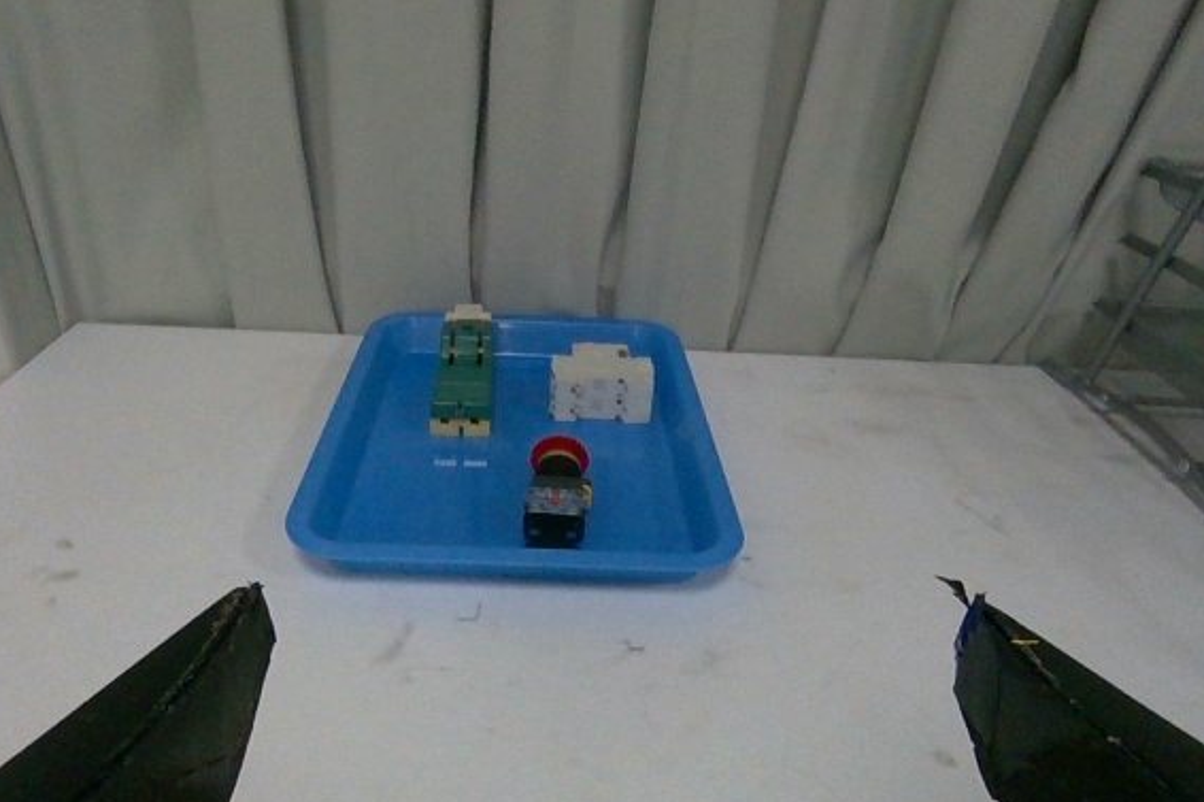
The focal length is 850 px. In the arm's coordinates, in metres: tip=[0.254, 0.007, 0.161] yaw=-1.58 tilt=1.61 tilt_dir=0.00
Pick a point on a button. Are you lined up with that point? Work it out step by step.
Button: pixel (558, 492)
Spot straight below the gripper: below the image
Gap right in the image ≈ 0.018 m
Gap up in the image ≈ 0.347 m
Image right, in the arm's axes = (cos(yaw), sin(yaw)) = (cos(-1.58), sin(-1.58)) = (-0.009, -1.000)
Image up, in the arm's axes = (-sin(yaw), cos(yaw)) = (1.000, -0.009)
Move = gap right · image right + gap up · image up = 0.018 · (-0.009, -1.000) + 0.347 · (1.000, -0.009) = (0.347, -0.021) m
New position = tip + move = (0.254, 0.007) + (0.347, -0.021) = (0.601, -0.014) m
Length of the move = √(0.347² + (-0.021)²) = 0.348 m
Lined up (within 0.02 m)? 0.348 ≥ 0.02, so no
